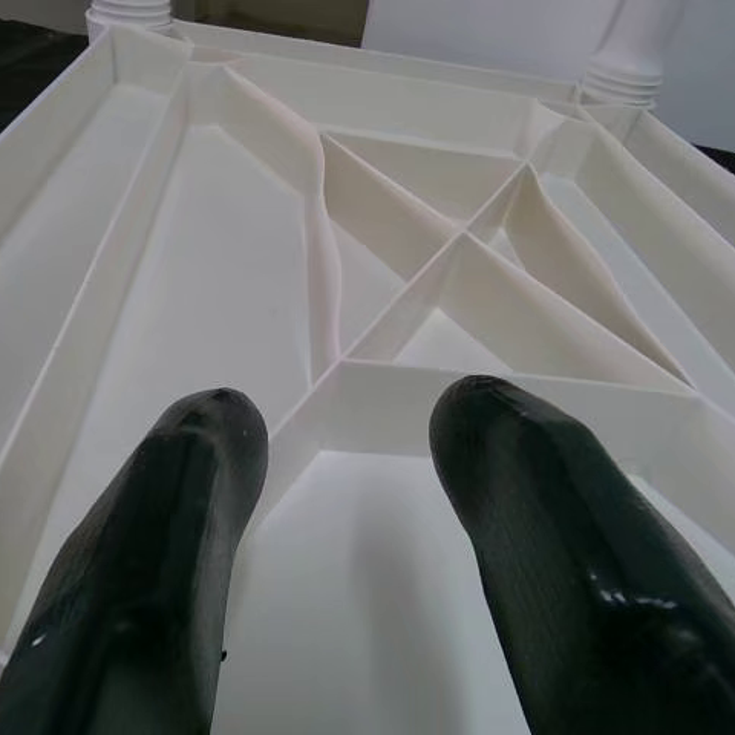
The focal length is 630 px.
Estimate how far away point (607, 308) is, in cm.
20.8
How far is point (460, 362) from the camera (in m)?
0.195
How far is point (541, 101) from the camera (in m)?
0.351
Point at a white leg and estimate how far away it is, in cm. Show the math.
Pixel: (623, 72)
Edges: (603, 38), (663, 57)
Size in pixels = √((663 − 603)² + (57 − 38)²) = 63 px
Real size ≈ 3.6 cm
Depth = focal length × real size ÷ size in pixels = 630 × 3.6 ÷ 63 = 36.0 cm
